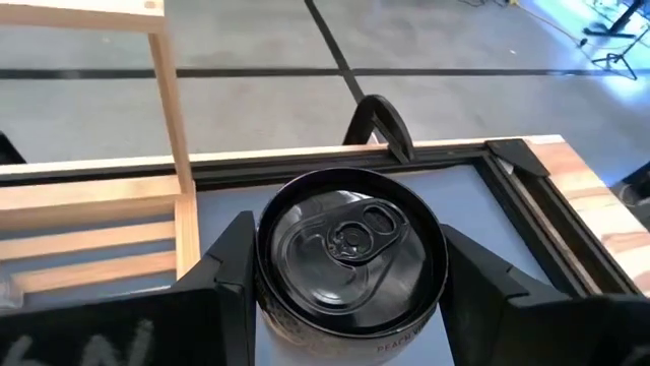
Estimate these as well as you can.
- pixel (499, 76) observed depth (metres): 2.44
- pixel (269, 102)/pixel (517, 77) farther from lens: pixel (517, 77)
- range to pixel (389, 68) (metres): 2.13
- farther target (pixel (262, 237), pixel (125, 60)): pixel (125, 60)
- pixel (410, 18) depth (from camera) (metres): 2.70
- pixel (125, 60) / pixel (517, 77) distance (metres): 2.60
